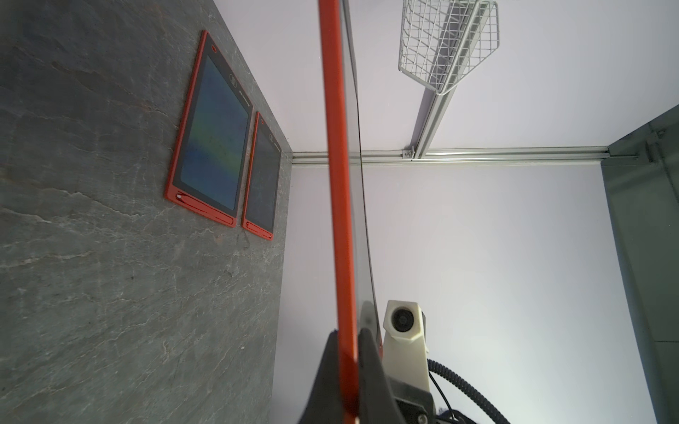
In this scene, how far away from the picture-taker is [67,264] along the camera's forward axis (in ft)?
0.562

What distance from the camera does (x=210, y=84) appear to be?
1.083 feet

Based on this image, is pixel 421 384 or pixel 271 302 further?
pixel 271 302

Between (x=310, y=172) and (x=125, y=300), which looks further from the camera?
(x=310, y=172)

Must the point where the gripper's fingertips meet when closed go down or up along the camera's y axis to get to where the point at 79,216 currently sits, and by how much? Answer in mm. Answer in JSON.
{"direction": "up", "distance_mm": 46}

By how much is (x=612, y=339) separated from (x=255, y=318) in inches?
35.41

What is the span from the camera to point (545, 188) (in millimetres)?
724

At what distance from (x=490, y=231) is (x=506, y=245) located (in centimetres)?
5.5

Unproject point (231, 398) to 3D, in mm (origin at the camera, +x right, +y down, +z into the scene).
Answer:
(-180, 289, 387)

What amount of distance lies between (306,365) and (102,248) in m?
0.593

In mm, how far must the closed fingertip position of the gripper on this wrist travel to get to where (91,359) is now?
225

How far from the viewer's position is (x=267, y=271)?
537mm

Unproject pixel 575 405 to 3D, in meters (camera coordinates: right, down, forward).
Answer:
(0.583, 0.462, 0.595)

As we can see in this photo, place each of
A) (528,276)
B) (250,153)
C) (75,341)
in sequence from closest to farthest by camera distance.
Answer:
1. (75,341)
2. (250,153)
3. (528,276)

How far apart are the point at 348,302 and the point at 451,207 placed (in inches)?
29.52

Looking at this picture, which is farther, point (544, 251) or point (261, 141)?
point (544, 251)

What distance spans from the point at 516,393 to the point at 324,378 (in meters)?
0.808

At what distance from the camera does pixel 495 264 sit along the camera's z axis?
684 mm

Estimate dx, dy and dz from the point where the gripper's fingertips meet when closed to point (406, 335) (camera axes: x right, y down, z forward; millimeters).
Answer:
(57, 54, 116)

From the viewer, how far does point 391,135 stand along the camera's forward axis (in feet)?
2.253

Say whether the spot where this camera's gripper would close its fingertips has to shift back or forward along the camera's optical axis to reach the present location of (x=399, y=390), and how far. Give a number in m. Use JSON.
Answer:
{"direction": "forward", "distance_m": 0.066}

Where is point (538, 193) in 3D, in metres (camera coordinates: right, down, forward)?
(0.593, -0.045, 0.722)

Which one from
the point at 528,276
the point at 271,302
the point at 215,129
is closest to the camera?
the point at 215,129

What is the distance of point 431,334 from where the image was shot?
0.653 m

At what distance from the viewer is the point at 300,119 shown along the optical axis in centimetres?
61.6

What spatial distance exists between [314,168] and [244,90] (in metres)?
0.367

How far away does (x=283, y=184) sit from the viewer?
2.126 ft
